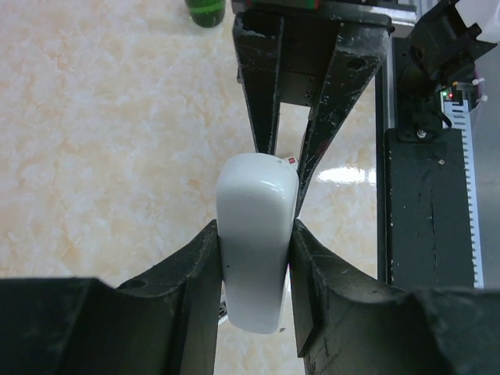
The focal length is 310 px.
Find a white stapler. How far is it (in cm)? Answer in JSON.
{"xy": [254, 196], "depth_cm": 10.1}
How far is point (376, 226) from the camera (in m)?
0.45
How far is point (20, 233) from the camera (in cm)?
44.9
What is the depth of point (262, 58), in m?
0.14
